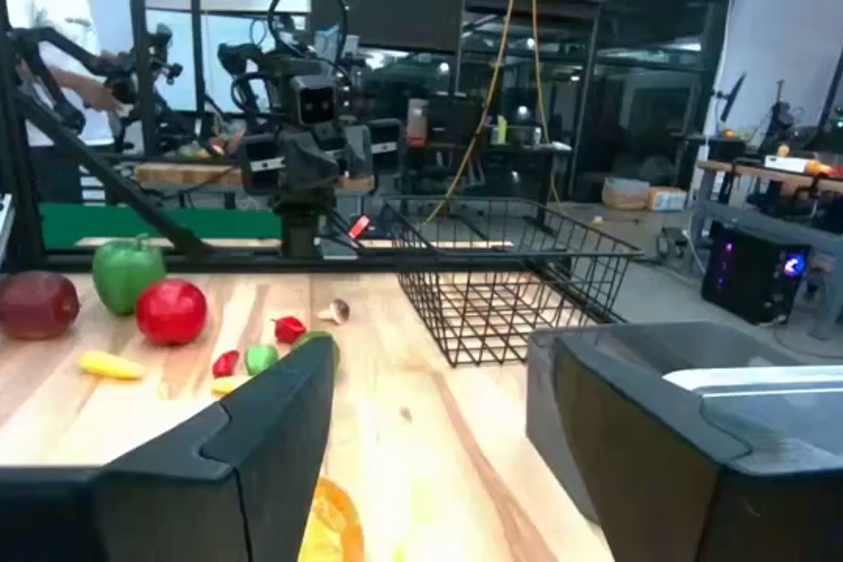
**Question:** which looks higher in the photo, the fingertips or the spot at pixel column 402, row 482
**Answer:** The fingertips

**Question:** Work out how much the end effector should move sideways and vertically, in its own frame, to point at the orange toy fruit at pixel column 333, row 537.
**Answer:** Left by 5.5 cm, down by 19.1 cm

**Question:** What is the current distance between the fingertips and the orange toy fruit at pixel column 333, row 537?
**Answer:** ~23.6 cm

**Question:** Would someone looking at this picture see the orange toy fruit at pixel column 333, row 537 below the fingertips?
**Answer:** Yes

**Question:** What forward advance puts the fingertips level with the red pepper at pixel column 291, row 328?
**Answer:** ~37.8 cm

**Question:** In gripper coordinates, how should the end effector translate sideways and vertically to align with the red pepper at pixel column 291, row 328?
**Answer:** Left by 13.2 cm, down by 17.8 cm

